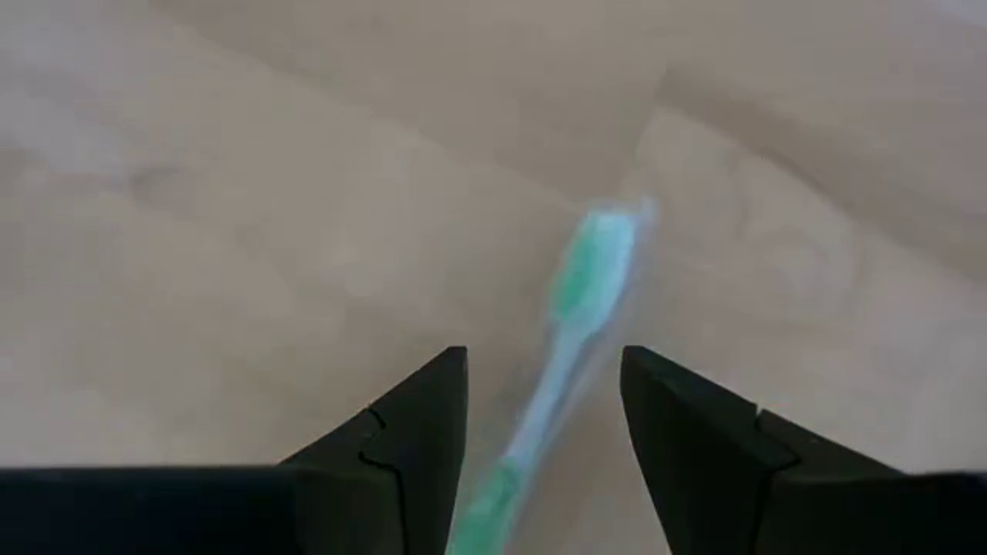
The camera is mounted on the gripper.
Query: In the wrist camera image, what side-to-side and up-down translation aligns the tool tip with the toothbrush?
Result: 13mm to the right and 14mm up.
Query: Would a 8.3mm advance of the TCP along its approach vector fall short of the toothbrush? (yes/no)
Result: Yes.
